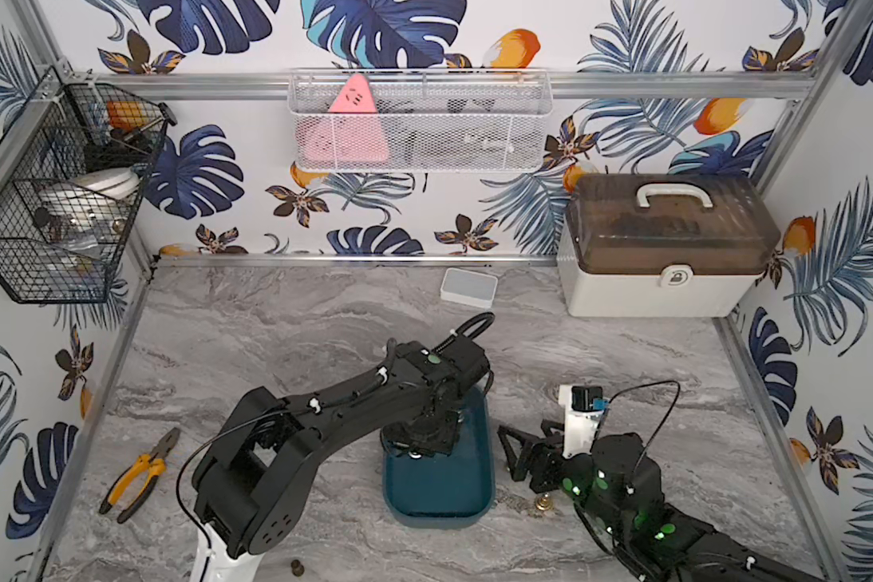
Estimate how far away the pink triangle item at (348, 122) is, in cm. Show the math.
Edge pixels: (348, 80), (348, 163)
Physical size: about 12.2 cm
Size in pixels = 163 - 80 = 83 px
Focal length: about 600 px
Depth = focal length * physical size / size in pixels = 600 * 12.2 / 83 = 88.2 cm
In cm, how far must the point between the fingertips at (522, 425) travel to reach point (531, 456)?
9.6
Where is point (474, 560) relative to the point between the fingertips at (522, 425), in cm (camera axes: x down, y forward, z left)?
19.8, 1.7, 6.6
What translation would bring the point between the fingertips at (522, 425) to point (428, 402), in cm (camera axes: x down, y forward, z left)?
-5.5, -17.1, 14.2
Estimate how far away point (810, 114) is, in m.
0.967
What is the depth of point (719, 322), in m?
1.160
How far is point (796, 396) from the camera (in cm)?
101.7
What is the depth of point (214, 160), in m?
1.087
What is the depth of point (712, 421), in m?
1.006
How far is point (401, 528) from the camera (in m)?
0.888
